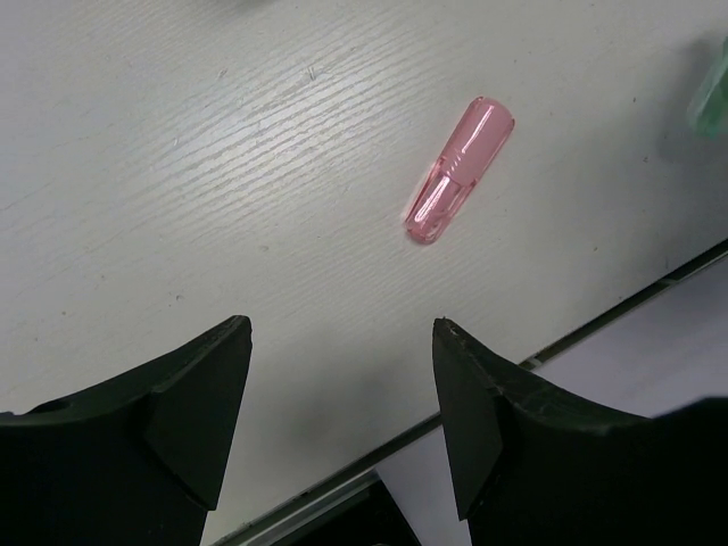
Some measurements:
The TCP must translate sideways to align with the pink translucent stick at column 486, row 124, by eight centimetres to the right.
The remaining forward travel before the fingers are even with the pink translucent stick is fourteen centimetres.
